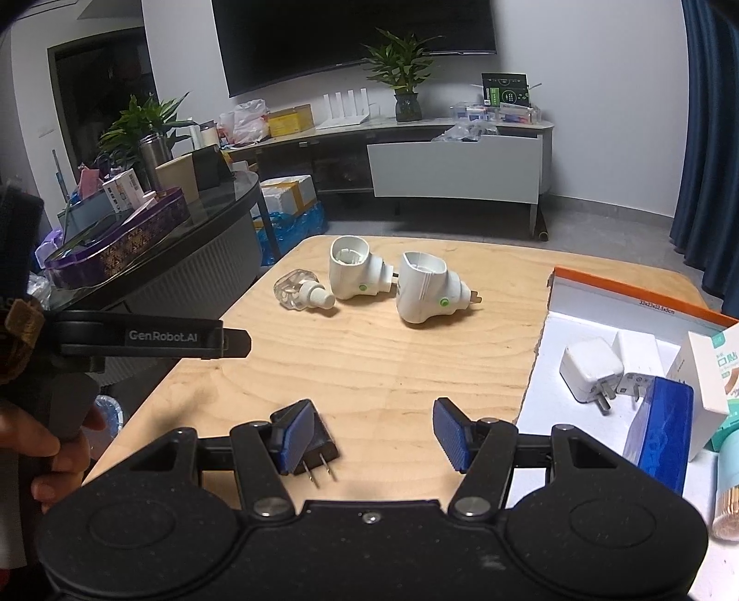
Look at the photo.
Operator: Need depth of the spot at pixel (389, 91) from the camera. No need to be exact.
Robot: Roughly 129 centimetres.
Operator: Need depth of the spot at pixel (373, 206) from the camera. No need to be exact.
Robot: Roughly 161 centimetres.
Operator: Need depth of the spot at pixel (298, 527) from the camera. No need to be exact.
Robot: Roughly 5 centimetres.
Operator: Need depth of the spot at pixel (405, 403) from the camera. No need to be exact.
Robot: Roughly 25 centimetres.
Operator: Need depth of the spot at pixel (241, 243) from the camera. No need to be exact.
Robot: Roughly 69 centimetres.
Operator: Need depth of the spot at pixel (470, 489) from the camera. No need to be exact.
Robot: Roughly 6 centimetres.
